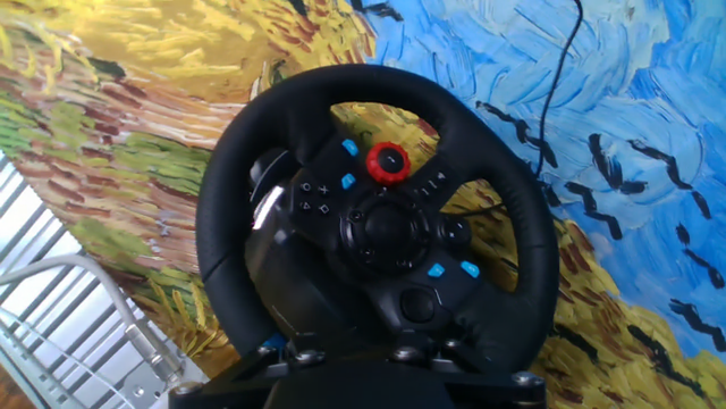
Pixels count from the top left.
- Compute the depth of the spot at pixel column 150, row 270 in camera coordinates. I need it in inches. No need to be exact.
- Roughly 24 inches
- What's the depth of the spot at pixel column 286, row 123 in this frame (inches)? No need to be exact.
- Roughly 14 inches
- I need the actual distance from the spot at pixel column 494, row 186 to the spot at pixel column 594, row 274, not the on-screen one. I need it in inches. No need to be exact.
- Roughly 6 inches
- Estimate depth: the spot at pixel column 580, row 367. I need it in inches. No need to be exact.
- Roughly 20 inches
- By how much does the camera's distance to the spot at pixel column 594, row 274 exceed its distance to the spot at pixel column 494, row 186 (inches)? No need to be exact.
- Roughly 3 inches
